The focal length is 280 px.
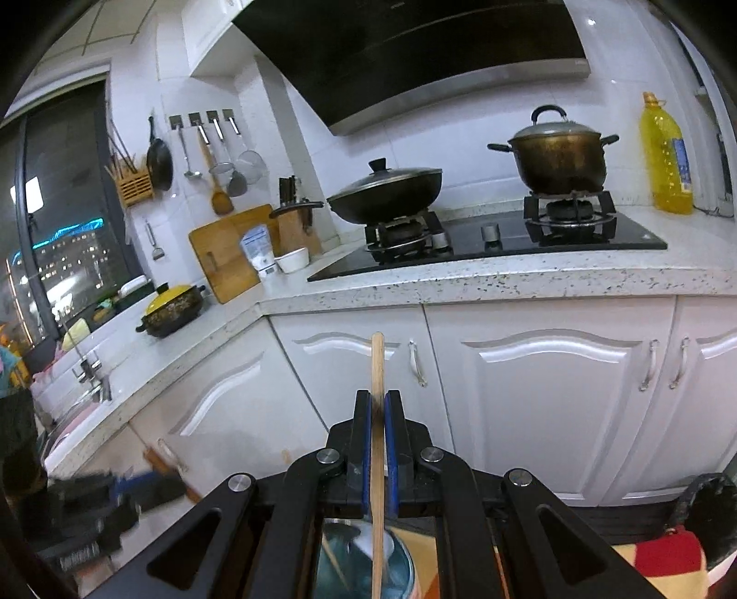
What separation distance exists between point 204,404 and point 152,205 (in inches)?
34.70

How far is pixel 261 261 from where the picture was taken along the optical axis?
0.932m

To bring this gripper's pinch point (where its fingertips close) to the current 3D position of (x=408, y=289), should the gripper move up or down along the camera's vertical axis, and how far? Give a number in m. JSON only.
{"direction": "up", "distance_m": 0.097}

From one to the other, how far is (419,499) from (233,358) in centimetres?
68.9

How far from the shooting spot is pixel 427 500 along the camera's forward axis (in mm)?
66

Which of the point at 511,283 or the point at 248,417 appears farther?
the point at 248,417

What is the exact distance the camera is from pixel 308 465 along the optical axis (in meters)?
0.075

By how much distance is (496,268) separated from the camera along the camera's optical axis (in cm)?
37.9

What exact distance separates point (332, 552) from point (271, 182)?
1234 mm

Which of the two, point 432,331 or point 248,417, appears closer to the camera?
point 432,331

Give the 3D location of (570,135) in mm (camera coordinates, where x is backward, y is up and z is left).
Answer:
(-352, 372, -389)

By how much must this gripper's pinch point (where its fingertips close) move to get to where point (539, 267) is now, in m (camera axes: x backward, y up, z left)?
(-0.209, 0.120, -0.233)

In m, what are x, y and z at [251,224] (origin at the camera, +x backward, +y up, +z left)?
(-0.953, 0.387, 0.450)

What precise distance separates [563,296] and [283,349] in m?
0.701

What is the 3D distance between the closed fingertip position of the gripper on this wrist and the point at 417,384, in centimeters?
47.7

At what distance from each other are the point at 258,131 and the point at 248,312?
83.1cm

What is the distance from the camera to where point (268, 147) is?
0.938m

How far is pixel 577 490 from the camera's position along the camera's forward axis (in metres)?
0.506

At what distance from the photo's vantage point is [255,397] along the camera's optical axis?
0.706 metres

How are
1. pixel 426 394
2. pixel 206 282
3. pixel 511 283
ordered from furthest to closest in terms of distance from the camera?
pixel 206 282 > pixel 426 394 > pixel 511 283

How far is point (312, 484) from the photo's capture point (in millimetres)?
68

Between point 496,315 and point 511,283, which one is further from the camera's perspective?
point 496,315

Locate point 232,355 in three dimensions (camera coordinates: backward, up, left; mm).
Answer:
(-651, -72, 347)

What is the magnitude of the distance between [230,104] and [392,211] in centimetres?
96.0

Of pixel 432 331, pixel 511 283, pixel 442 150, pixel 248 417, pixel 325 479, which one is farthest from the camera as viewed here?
pixel 442 150

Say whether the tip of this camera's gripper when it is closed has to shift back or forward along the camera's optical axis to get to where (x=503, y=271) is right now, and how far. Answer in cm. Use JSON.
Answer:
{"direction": "forward", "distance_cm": 23.4}

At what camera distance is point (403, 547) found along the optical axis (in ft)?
0.659
